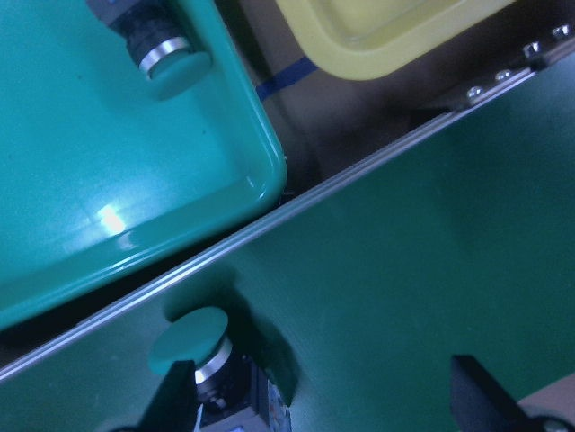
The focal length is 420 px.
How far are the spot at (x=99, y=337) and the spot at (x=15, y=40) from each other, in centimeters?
Somewhere around 17.0 cm.

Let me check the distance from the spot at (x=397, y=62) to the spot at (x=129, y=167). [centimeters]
Around 16.4 cm.

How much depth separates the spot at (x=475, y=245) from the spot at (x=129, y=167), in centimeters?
Depth difference is 5.1 cm.

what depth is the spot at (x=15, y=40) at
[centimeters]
About 23.0 cm from the camera.

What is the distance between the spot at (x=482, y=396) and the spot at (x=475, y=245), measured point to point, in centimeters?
I get 9.2 cm.

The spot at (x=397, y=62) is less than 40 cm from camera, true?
Yes.

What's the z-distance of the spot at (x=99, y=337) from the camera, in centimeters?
I'd say 20.4 cm.

